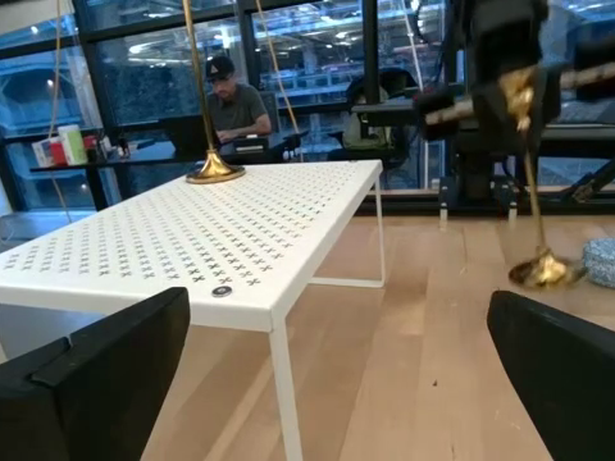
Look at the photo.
The distance between the lens and the person at <231, 105> is 2800 mm.
The distance from the camera to the point at <194, 307> is 194 mm.
Judging by eye, the point at <550, 266> is 490 mm from the camera.
The additional distance from the camera to the point at <484, 350>, beyond the point at <222, 231>, is 87 mm.
The estimated depth of the point at <579, 77> from the camera is 381 mm.
Between the point at <482, 74> and the point at <327, 302>, the one lying at greater depth is the point at <327, 302>.
